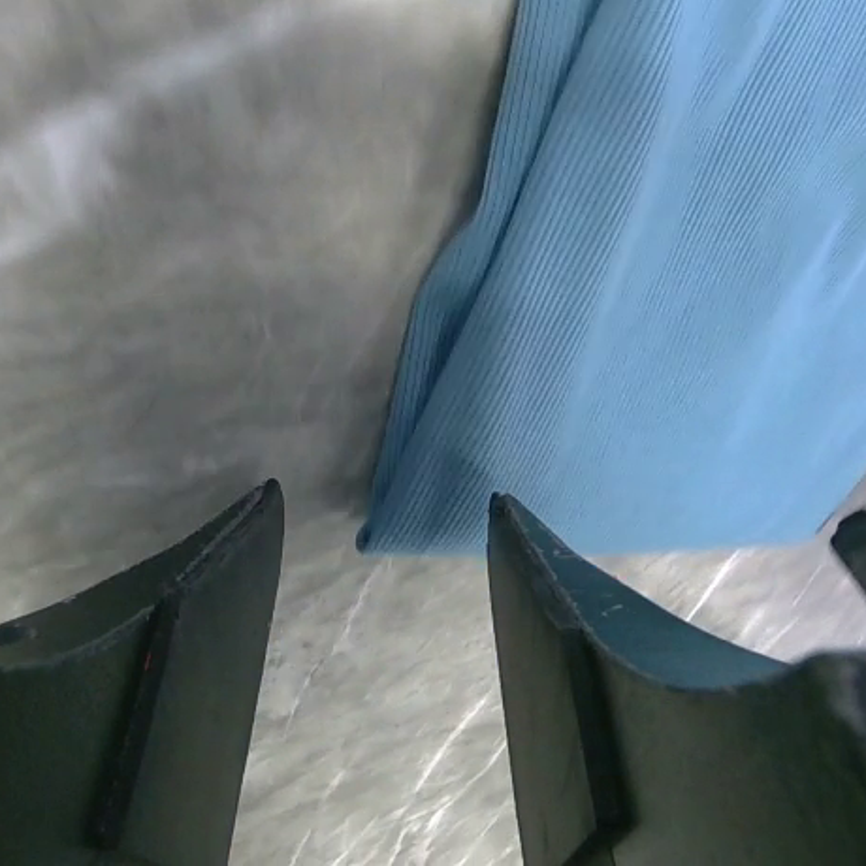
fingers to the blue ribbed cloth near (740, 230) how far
4.2 in
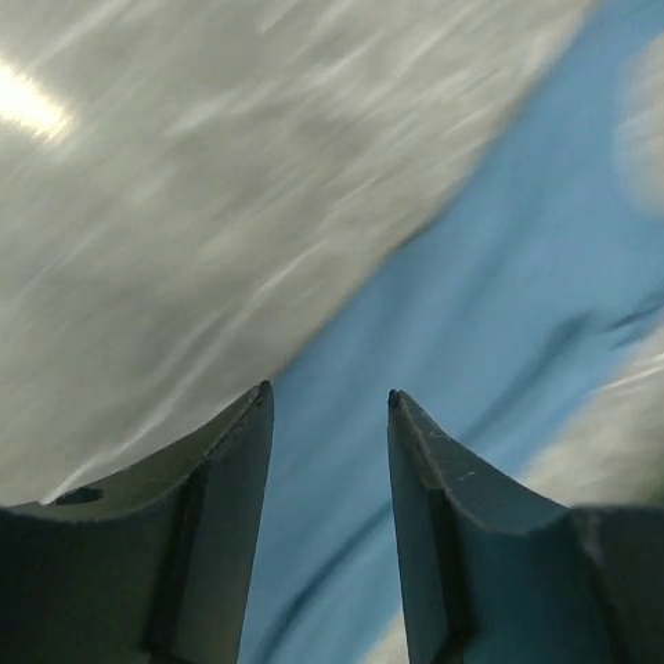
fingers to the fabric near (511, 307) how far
9.5 in
